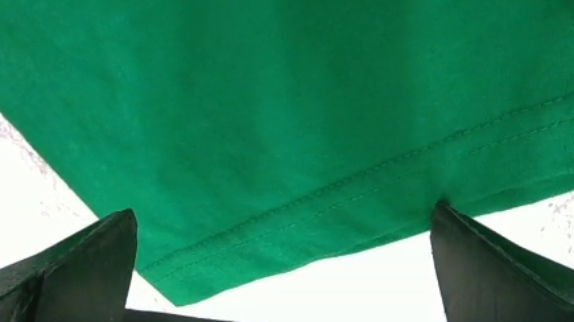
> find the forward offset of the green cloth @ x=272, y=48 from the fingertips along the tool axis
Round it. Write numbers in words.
two centimetres
